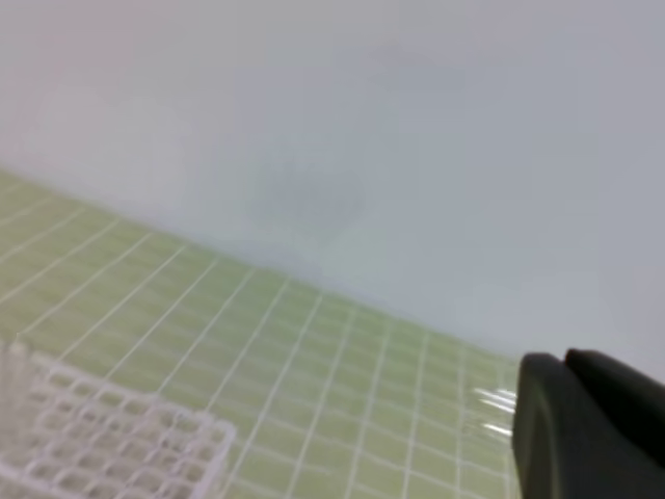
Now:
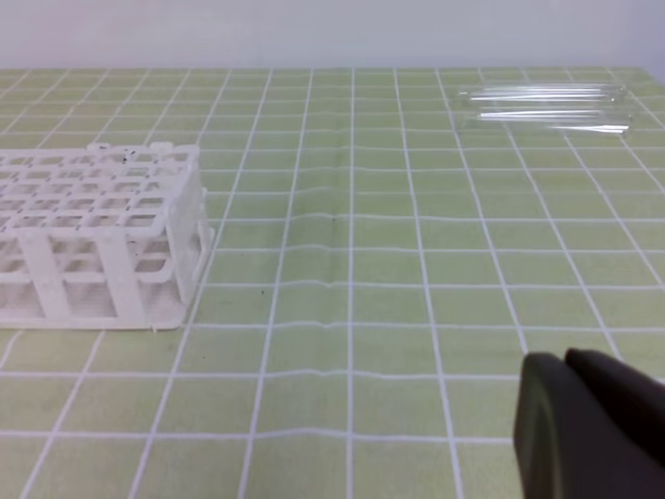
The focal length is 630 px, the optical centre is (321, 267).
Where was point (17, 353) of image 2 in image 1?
out of view
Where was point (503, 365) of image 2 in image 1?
out of view
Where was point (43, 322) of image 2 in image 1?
out of view
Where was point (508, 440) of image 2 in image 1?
out of view
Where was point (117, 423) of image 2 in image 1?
out of view
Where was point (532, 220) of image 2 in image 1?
out of view
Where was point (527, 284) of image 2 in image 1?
out of view
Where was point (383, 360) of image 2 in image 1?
out of view
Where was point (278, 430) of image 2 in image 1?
out of view
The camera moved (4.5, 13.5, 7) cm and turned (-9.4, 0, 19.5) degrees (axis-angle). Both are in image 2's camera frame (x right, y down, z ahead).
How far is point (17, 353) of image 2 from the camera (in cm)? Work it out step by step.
Match in image 1: out of view, so can't triangulate
Estimated depth ~ 35.2 cm
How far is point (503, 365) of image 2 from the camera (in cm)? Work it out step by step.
Match in image 1: out of view, so can't triangulate
Estimated depth ~ 34.2 cm
